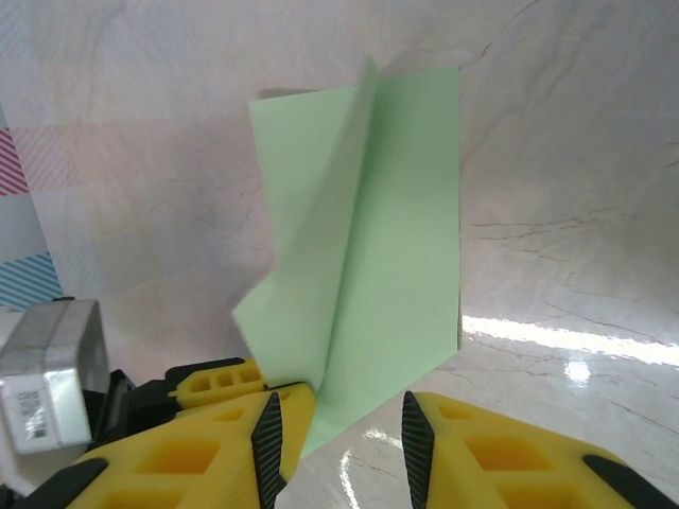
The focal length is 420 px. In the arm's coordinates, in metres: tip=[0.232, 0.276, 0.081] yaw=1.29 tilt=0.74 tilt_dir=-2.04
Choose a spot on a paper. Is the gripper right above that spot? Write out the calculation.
Paper: pixel (389, 329)
Going straight down, the gripper lands at: (479, 306)
Offset right in the picture ≈ -0.036 m
Offset up in the picture ≈ -0.021 m
Picture right, in the arm's axes = (cos(yaw), sin(yaw)) = (cos(1.29), sin(1.29)) = (0.277, 0.961)
Picture up, in the arm's axes = (-sin(yaw), cos(yaw)) = (-0.961, 0.277)
Move = offset right · picture right + offset up · picture up = -0.036 · (0.277, 0.961) + (-0.021) · (-0.961, 0.277) = (0.010, -0.040) m
New position = tip + move = (0.232, 0.276) + (0.010, -0.040) = (0.242, 0.236) m
Length of the move = √(0.010² + (-0.040)²) = 0.041 m
Lined up (within 0.02 m)? 0.041 ≥ 0.02, so no
